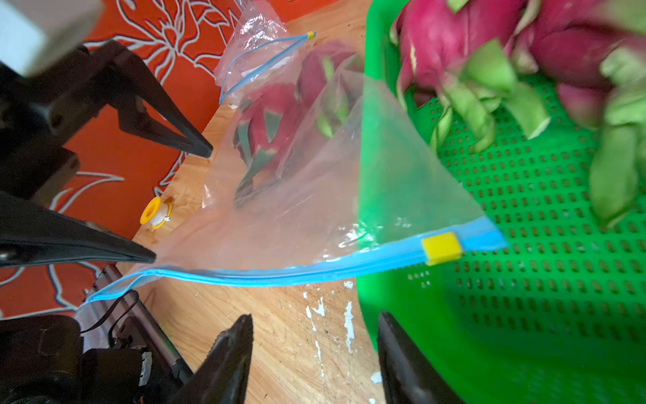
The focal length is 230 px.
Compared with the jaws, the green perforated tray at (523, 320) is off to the right.
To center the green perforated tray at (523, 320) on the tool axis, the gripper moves 13.7 centimeters to the right and 4.8 centimeters down.
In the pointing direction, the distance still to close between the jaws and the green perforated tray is 3.9 centimeters.
